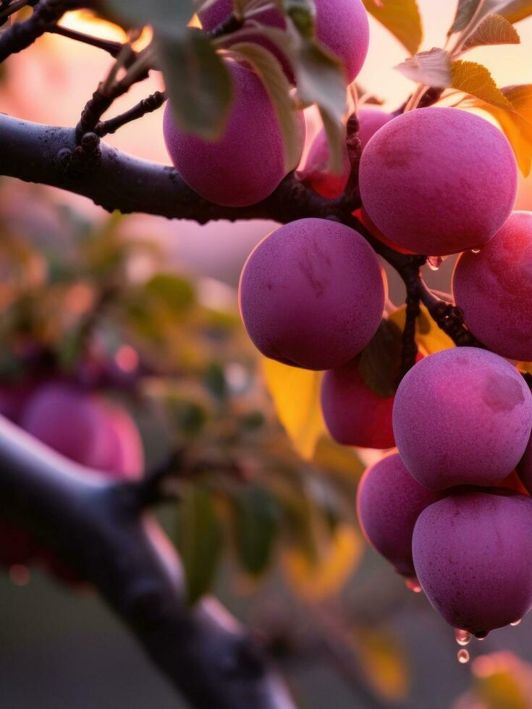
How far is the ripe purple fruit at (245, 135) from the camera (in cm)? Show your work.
Edge pixels: (166, 105), (238, 207)
True span ≈ 3.5 cm
Apparent span = √((238 − 166)² + (207 − 105)²) = 125 px
Focal length ≈ 3320 px
Depth = focal length × true span ÷ apparent span = 3320 × 3.5 ÷ 125 = 93.0 cm
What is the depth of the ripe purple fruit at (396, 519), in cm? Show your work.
Edge pixels: (393, 452), (414, 579)
True span ≈ 3.8 cm
Apparent span = √((414 − 393)² + (579 − 452)²) = 129 px
Depth = focal length × true span ÷ apparent span = 3320 × 3.8 ÷ 129 = 97.8 cm
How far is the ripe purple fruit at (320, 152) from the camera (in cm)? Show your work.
Edge pixels: (373, 106), (316, 192)
True span ≈ 3.0 cm
Apparent span = √((373 − 316)² + (192 − 106)²) = 103 px
Depth = focal length × true span ÷ apparent span = 3320 × 3.0 ÷ 103 = 96.7 cm
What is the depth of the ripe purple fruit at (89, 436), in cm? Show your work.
Edge pixels: (21, 411), (143, 458)
True span ≈ 5.7 cm
Apparent span = √((143 − 21)² + (458 − 411)²) = 131 px
Depth = focal length × true span ÷ apparent span = 3320 × 5.7 ÷ 131 = 144.5 cm
